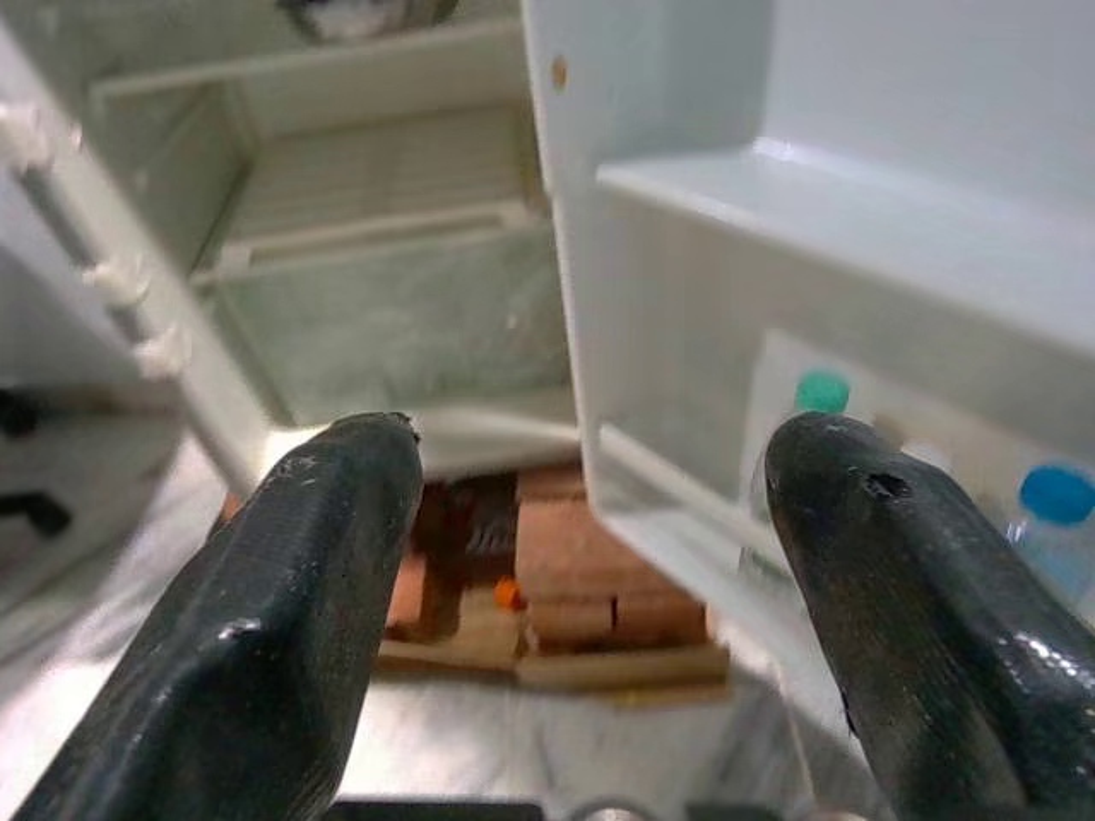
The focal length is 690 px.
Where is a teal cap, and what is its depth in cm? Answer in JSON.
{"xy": [823, 392], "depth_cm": 40.6}
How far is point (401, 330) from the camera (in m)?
0.768
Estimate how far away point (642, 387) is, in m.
0.537
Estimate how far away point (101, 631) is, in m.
0.966
